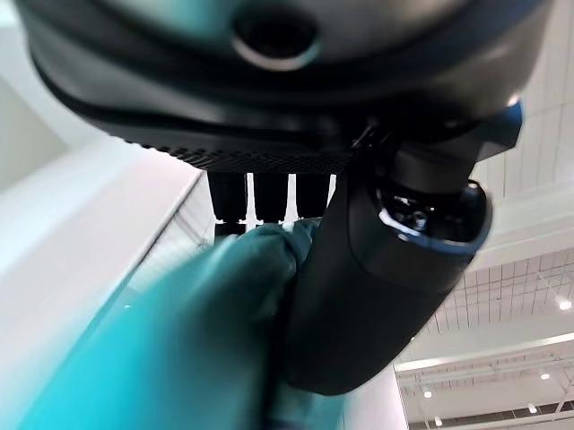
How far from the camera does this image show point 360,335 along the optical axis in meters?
0.069

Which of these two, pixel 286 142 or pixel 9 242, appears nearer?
pixel 286 142

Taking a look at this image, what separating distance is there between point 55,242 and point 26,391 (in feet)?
0.387

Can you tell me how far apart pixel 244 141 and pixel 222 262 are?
0.050 metres

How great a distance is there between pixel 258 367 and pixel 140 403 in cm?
3.5

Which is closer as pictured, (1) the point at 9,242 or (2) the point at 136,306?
(2) the point at 136,306

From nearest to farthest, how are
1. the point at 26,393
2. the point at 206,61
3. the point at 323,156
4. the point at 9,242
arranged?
1. the point at 206,61
2. the point at 323,156
3. the point at 26,393
4. the point at 9,242

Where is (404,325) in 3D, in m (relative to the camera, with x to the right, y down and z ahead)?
(0.025, 0.024, 0.066)

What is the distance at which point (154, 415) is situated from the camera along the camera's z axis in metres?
0.078

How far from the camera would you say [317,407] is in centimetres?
9.5

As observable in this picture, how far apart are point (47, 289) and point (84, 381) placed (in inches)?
5.39

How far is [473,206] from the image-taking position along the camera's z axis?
6.1cm

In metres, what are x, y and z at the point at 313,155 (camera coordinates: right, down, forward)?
(0.003, -0.018, 0.071)

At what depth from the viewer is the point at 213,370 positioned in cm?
8.7

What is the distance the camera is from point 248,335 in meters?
0.091

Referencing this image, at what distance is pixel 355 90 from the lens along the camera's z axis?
2.01 inches

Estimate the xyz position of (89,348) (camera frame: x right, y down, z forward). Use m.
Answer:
(-0.068, 0.040, 0.088)

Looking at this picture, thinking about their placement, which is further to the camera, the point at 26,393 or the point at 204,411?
the point at 26,393

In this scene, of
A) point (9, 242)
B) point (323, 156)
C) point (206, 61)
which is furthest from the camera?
point (9, 242)

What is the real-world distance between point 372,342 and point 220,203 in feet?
0.288

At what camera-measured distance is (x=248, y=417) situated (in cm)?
9.0

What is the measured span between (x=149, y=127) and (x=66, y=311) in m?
0.172

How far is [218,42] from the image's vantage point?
45 millimetres
